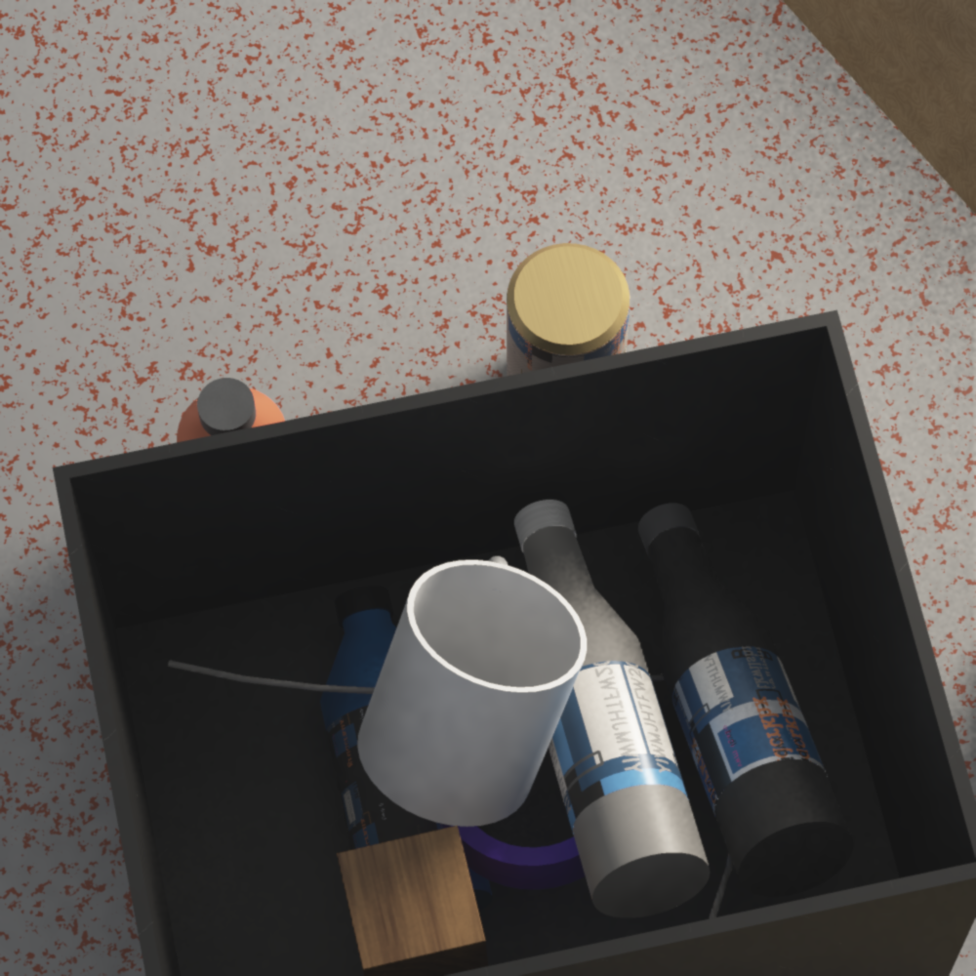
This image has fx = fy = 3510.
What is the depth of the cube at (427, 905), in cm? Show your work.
True span ≈ 6.2 cm
Edge pixels: (352, 923), (474, 895)
Apparent span = √((474 − 352)² + (923 − 895)²) = 125 px
Distance from the camera = focal length × true span ÷ apparent span = 3510 × 6.2 ÷ 125 = 174.1 cm
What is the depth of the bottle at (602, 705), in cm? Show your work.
True span ≈ 5.2 cm
Edge pixels: (559, 719), (654, 690)
Apparent span = √((654 − 559)² + (719 − 690)²) = 99 px
Distance from the camera = focal length × true span ÷ apparent span = 3510 × 5.2 ÷ 99 = 184.4 cm
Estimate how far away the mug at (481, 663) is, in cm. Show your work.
True span ≈ 13.3 cm
Edge pixels: (418, 815), (520, 570)
Apparent span = √((520 − 418)² + (815 − 570)²) = 265 px
Distance from the camera = focal length × true span ÷ apparent span = 3510 × 13.3 ÷ 265 = 176.2 cm
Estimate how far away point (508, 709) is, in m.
1.70
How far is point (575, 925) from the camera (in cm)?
186.8
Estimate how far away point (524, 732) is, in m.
1.72
